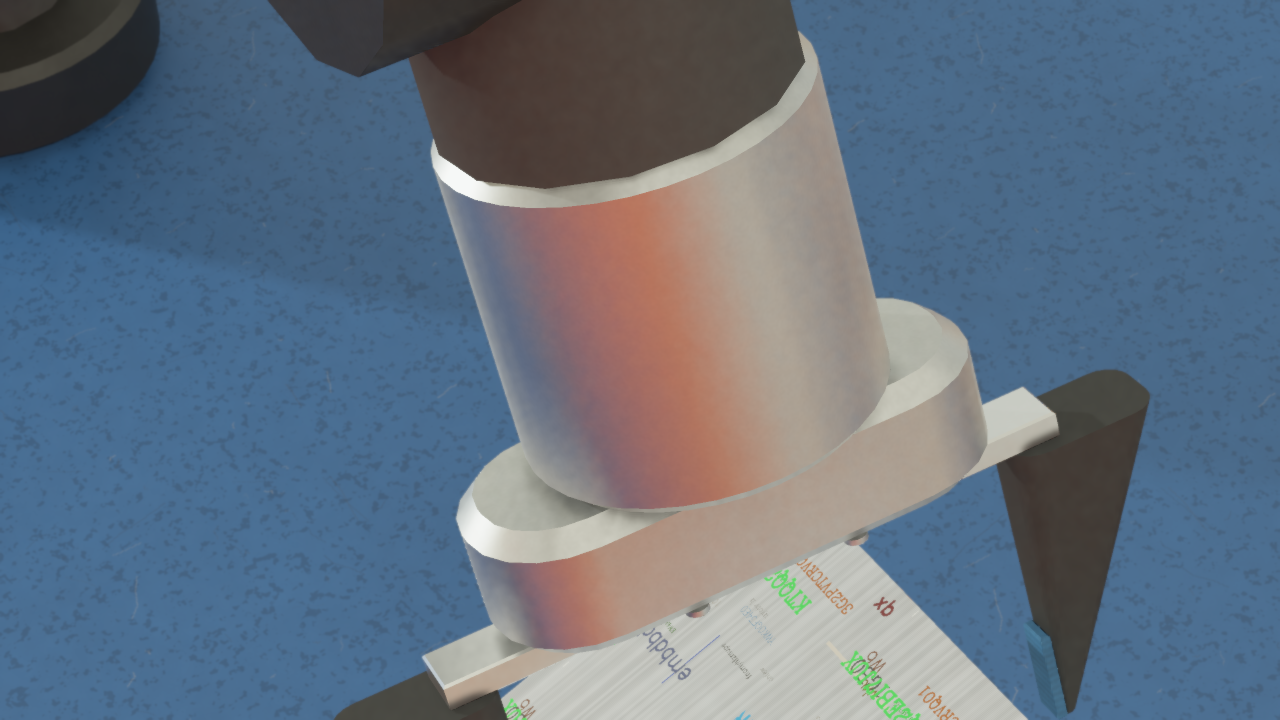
Operator: From where this photo was taken, how far away is the spot at pixel 1086,538, in cm? Just the number.
Robot: 65.3
Operator: Is the spot at pixel 9,143 out past 50cm from the camera?
Robot: yep
Operator: Tell me: the spot at pixel 102,96 or the spot at pixel 703,718, which is nearer the camera?
Robot: spot at pixel 703,718
Operator: which is deeper the spot at pixel 71,79 or the spot at pixel 933,702
Robot: spot at pixel 71,79
